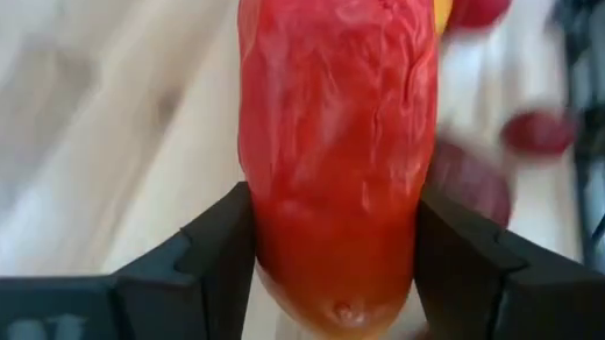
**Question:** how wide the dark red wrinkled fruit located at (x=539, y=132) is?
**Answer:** 3 cm

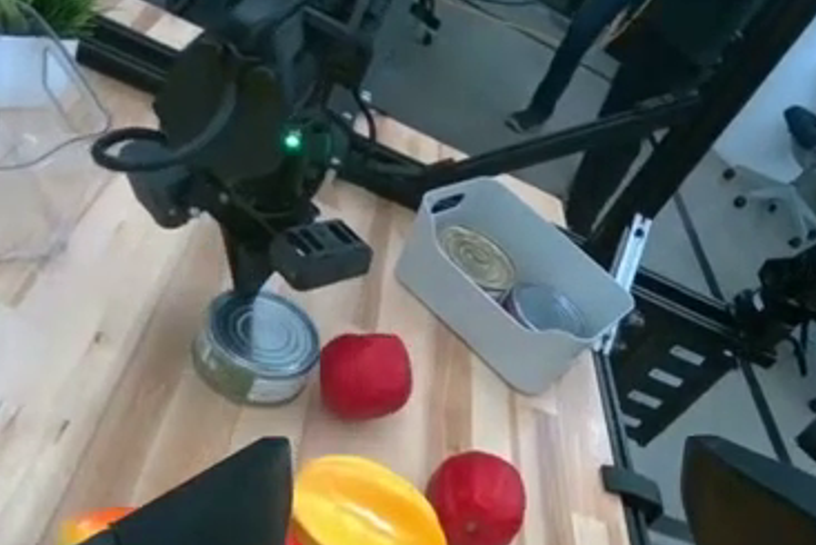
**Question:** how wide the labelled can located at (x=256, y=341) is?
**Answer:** 8 cm

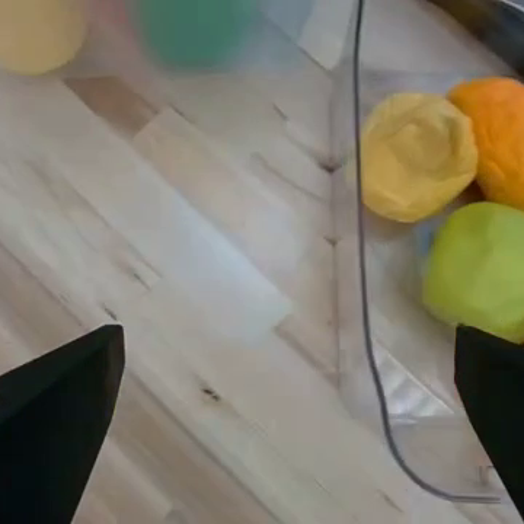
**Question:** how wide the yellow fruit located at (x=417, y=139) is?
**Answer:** 6 cm

